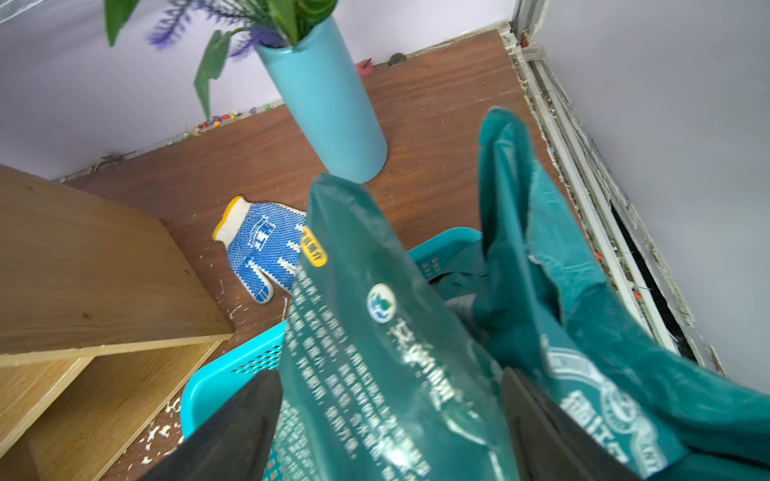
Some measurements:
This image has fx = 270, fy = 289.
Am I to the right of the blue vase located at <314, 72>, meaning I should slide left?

yes

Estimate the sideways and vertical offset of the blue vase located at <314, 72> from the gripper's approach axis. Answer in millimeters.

66 mm to the left, 102 mm up.

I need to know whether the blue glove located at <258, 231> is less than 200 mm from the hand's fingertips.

no

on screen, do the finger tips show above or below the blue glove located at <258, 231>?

Below.

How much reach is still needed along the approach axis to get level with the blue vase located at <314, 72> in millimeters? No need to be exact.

About 213 mm.

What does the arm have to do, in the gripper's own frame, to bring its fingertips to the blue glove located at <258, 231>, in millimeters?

201 mm to the left, 93 mm down, 314 mm forward.

